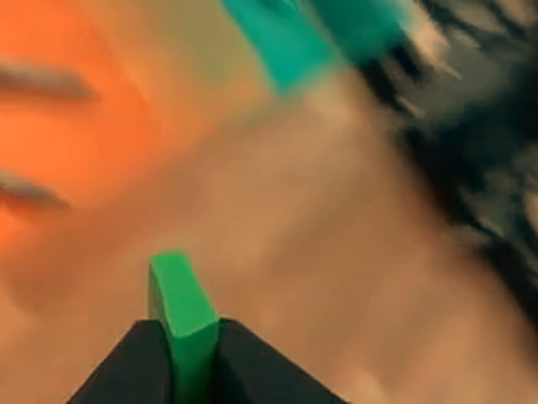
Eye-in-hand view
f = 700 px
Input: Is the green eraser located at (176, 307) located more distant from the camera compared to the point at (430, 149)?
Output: Nope.
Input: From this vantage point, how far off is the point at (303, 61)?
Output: 51.5 centimeters.
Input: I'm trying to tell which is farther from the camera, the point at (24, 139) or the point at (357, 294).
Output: The point at (357, 294).
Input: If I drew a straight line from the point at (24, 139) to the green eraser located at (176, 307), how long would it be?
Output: 24.1 centimeters.
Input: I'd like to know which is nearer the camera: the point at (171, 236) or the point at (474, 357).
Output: The point at (171, 236).
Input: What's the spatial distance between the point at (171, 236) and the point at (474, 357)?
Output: 26.0 centimeters.
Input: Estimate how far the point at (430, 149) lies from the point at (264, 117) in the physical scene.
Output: 16.3 centimeters.
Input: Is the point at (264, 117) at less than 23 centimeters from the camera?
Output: Nope.
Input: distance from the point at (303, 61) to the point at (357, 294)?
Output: 17.3 centimeters.
